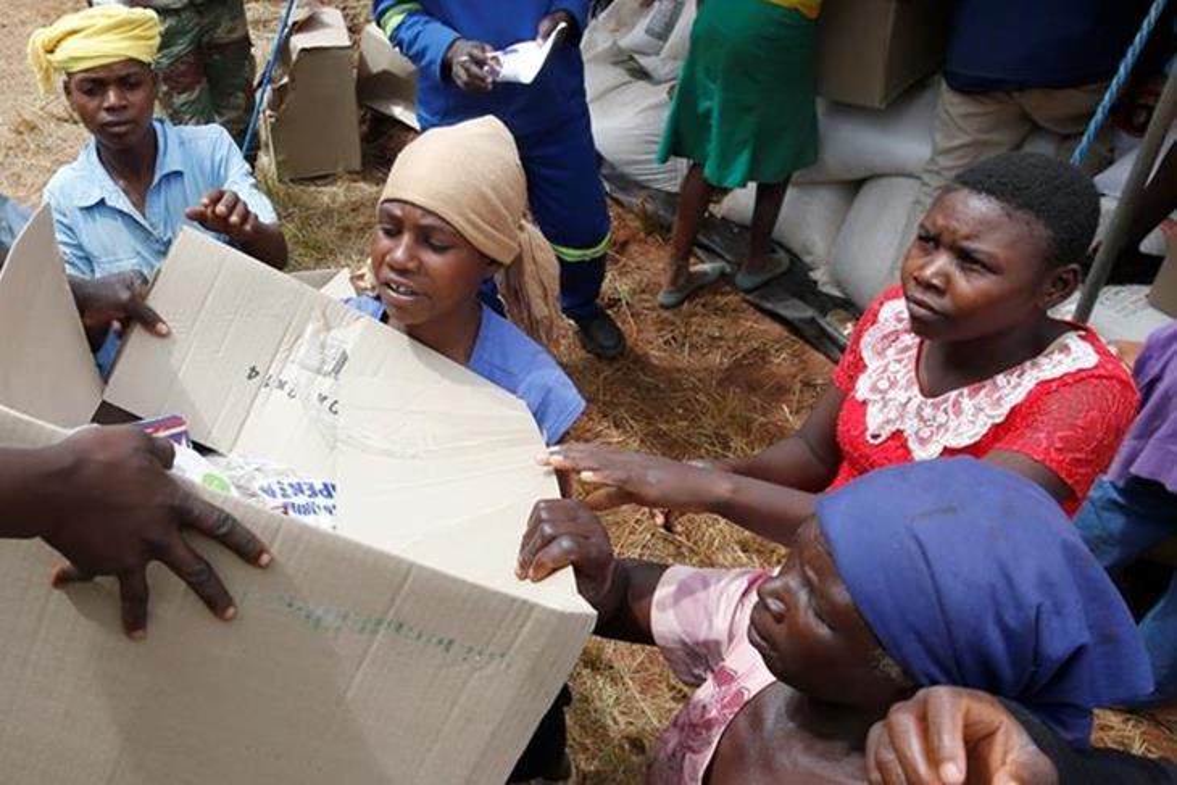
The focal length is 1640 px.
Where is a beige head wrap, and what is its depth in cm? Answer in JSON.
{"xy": [484, 211], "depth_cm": 219.2}
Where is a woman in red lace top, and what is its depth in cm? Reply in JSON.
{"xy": [935, 366], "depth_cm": 216.9}
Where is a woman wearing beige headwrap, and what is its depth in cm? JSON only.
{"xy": [463, 250], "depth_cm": 220.6}
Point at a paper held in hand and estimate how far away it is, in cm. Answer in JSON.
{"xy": [524, 58], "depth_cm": 299.9}
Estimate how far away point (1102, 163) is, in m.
3.487
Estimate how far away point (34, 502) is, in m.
1.612
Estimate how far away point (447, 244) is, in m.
2.190
